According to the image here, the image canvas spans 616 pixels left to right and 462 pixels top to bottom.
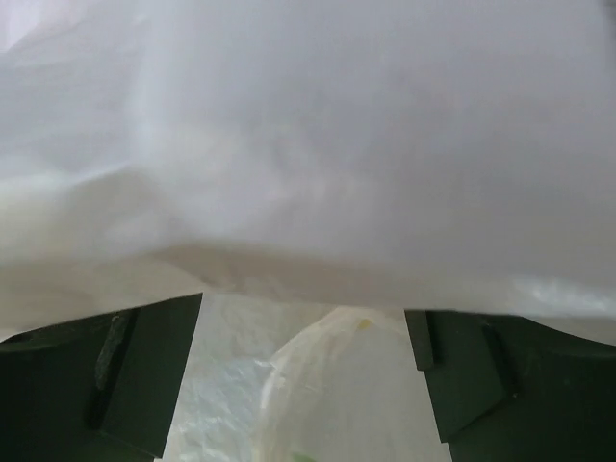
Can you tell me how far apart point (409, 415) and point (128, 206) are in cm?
19.7

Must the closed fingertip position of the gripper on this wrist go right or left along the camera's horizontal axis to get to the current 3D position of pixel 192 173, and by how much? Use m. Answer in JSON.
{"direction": "left", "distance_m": 0.051}

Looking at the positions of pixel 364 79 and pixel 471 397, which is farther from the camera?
pixel 364 79

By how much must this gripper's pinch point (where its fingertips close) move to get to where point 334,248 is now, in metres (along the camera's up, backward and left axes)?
(0.010, -0.012, -0.013)

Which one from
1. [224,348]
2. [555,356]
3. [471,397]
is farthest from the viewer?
[224,348]

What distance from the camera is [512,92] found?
6.88 inches

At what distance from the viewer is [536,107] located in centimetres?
17.3

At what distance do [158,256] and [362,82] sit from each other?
123 mm

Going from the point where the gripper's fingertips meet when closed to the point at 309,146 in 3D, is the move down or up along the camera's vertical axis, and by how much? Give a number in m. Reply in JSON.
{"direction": "up", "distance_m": 0.057}

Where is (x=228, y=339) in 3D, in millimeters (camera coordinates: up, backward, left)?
(-65, -225, 48)

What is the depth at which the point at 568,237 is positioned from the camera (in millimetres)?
164

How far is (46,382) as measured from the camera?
0.06 meters

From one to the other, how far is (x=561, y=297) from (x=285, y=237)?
0.396 feet

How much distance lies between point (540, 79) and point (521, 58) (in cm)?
1.3

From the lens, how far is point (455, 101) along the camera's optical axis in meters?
0.18

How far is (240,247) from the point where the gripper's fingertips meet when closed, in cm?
3.1

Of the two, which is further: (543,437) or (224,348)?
(224,348)

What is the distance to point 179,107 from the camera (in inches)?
7.18

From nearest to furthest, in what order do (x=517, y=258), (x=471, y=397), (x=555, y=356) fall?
(x=555, y=356) → (x=471, y=397) → (x=517, y=258)

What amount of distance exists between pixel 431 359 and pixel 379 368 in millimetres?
115

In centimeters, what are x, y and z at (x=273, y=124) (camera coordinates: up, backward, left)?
(5.1, -18.0, 1.7)

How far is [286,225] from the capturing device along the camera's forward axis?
0.16 m

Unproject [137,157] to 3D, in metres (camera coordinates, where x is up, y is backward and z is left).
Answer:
(0.034, -0.172, 0.079)

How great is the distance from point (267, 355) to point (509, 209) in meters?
0.15

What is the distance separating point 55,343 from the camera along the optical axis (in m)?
0.07

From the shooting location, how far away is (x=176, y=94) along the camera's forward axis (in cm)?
18.4
